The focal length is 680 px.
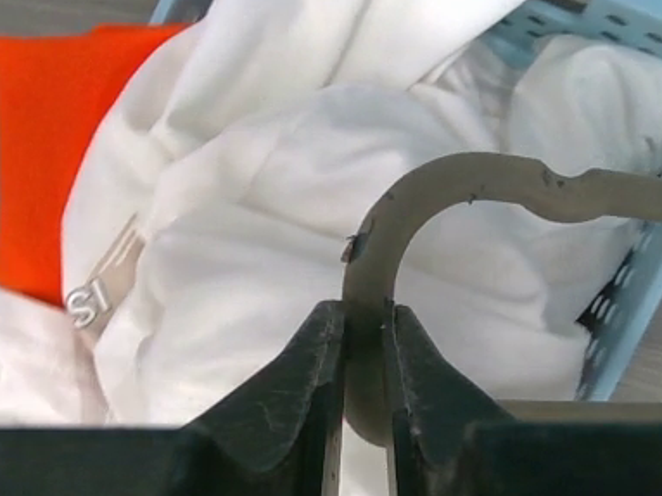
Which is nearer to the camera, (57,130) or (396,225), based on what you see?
(396,225)

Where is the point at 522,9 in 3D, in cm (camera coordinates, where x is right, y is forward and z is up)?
(7.5, 25.8, 9.3)

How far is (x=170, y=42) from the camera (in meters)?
0.241

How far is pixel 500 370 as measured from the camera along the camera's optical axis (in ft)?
0.602

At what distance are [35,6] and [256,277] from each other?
26.8 cm

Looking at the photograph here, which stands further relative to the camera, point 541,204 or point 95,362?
point 95,362

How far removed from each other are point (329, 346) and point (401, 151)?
0.101m

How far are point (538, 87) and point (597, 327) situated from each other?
9.3 centimetres

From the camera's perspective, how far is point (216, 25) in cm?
22.5

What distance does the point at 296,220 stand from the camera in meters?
0.209

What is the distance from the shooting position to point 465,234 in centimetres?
19.5

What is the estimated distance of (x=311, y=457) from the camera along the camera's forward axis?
0.076 meters

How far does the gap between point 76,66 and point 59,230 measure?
0.059 metres

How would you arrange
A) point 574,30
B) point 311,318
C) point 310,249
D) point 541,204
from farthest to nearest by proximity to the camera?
point 574,30 > point 310,249 > point 541,204 > point 311,318

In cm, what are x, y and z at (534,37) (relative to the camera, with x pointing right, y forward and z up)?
(8.6, 27.8, 8.8)

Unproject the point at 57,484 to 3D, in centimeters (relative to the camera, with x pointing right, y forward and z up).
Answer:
(-1.3, 3.3, -1.1)

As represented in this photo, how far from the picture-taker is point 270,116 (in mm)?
215

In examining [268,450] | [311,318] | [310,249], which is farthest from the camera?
[310,249]

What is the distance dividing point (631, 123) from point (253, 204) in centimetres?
14.2

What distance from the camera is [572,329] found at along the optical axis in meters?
0.191

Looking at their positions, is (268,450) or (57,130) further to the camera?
(57,130)

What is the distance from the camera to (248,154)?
0.210 metres

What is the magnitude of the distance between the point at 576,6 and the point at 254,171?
0.130 m
